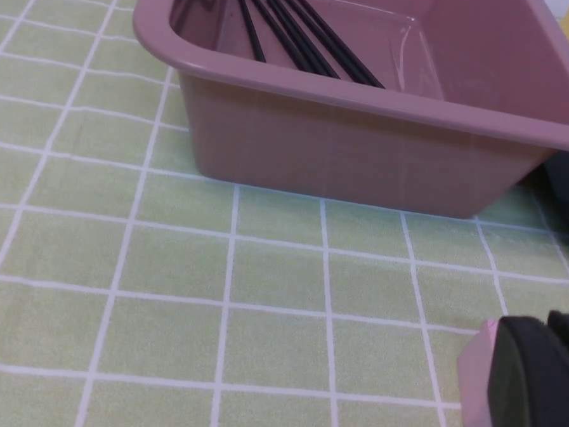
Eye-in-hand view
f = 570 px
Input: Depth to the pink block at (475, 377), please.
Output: The camera is 23.8 centimeters from the pink block at (475, 377).
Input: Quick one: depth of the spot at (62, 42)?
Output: About 36.5 centimeters.
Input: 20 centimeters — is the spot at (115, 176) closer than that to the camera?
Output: no
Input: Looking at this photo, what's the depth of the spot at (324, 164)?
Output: The spot at (324, 164) sits about 28.8 centimeters away.
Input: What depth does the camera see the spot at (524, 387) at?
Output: 9.2 centimeters from the camera.
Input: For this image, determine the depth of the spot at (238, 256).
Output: The depth is 27.7 centimeters.
